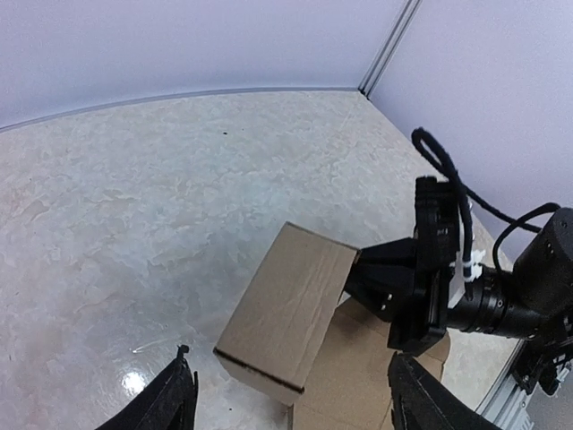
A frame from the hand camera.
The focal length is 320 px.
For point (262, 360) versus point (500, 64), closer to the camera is point (262, 360).
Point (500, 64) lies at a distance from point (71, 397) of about ninety-one centimetres.
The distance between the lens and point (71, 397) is twenty-two centimetres.
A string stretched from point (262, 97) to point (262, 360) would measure fifty-seven centimetres.
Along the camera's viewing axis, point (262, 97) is sixty-three centimetres out.
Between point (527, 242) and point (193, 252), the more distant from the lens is point (527, 242).
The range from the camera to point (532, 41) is forty-six centimetres.
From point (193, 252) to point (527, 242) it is sixty-nine centimetres.
